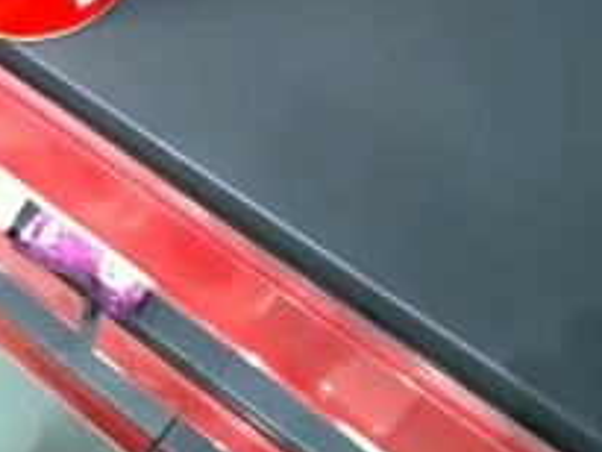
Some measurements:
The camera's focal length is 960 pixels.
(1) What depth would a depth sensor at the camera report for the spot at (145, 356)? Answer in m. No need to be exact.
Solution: 0.71
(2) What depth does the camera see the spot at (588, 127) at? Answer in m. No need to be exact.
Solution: 0.29
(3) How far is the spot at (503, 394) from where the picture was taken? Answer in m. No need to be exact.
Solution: 0.26
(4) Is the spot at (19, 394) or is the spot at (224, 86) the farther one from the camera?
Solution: spot at (19, 394)
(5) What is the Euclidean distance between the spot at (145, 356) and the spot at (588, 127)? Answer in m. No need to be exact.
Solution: 0.48
